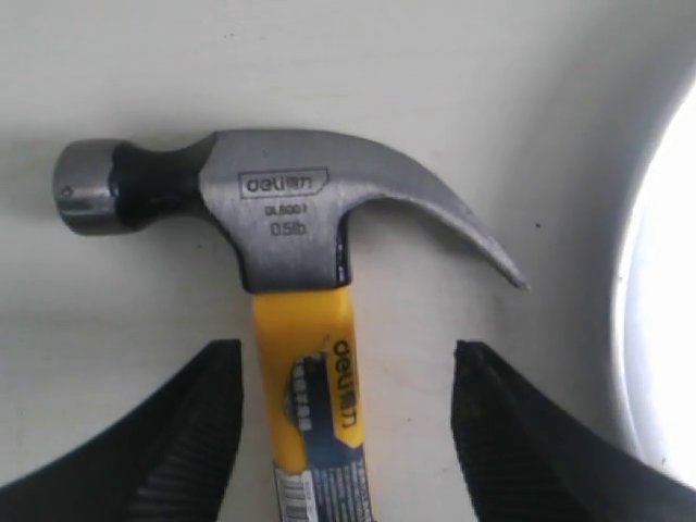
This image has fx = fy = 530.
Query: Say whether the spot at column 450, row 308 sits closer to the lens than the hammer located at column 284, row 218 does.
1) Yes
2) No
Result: 2)
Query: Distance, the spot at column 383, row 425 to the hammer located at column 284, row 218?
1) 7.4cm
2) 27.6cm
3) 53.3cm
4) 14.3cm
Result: 1)
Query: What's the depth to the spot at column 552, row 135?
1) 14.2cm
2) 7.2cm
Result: 1)
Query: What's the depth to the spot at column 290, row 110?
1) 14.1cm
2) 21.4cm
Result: 1)
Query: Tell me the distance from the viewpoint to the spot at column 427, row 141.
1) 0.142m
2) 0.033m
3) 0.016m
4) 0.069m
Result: 1)
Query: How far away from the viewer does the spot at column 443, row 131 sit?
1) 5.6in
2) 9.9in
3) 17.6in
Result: 1)
